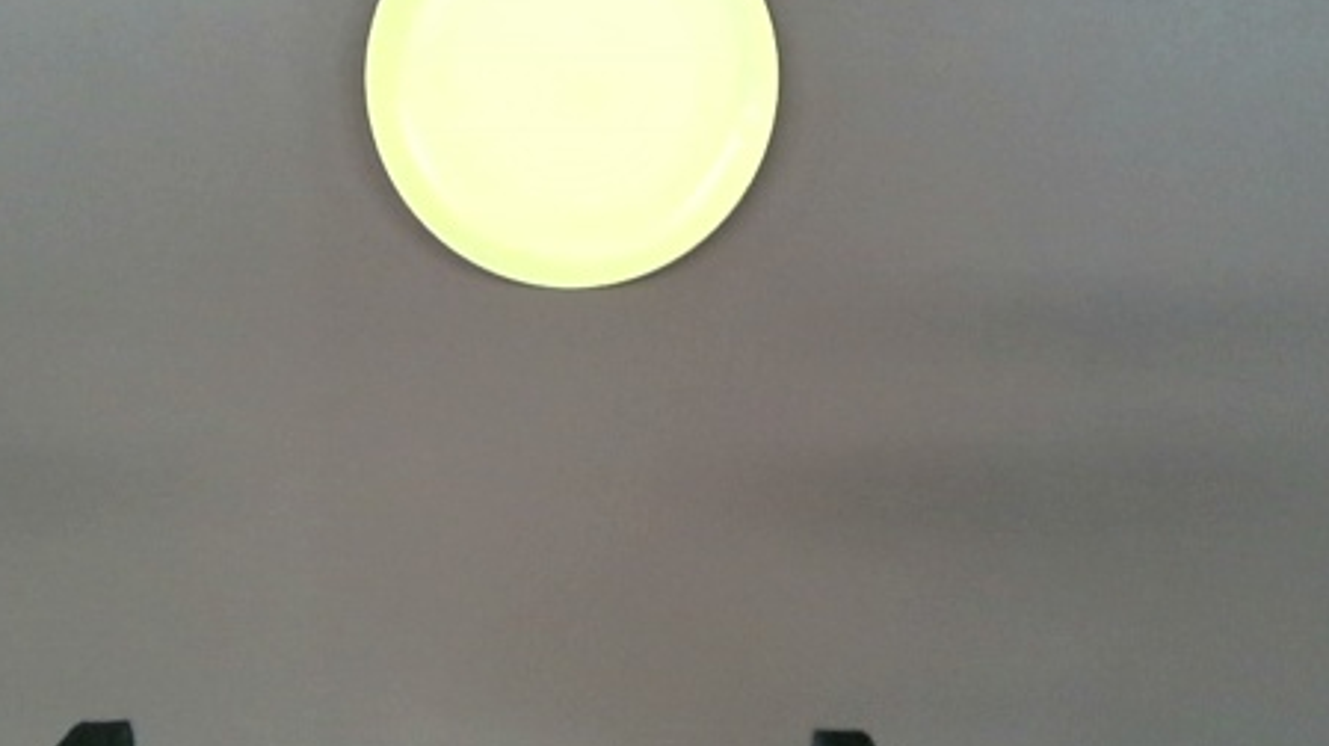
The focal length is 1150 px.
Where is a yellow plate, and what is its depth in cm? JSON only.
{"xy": [569, 72], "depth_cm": 52.2}
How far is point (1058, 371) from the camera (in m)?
0.556
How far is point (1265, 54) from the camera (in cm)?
51.8
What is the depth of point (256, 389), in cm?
56.6
